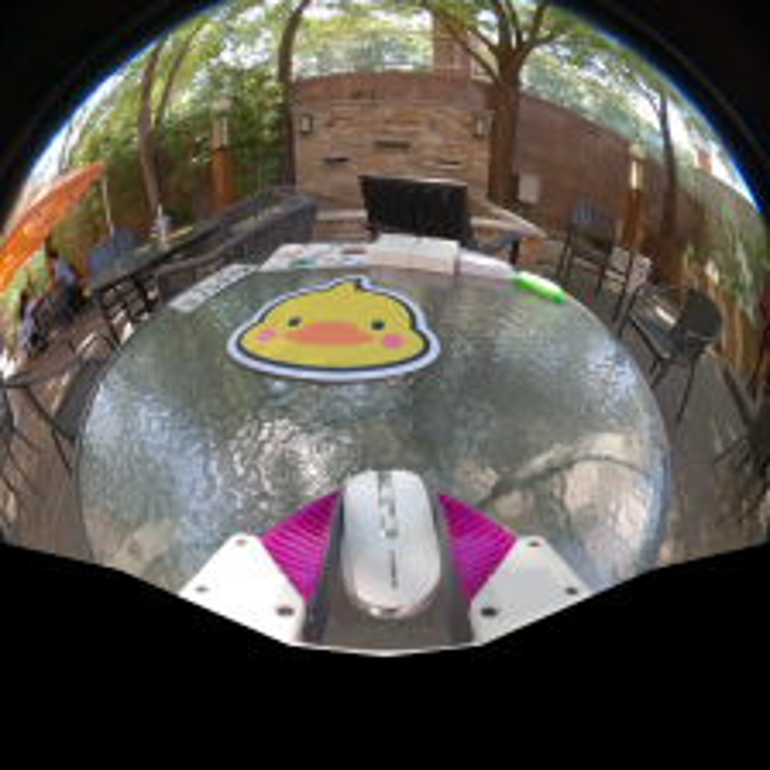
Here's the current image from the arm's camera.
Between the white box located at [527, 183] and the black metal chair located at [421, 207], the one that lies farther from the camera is the white box.
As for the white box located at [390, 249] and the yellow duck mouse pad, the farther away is the white box.
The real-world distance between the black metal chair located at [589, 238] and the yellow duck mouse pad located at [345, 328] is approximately 4411 millimetres.
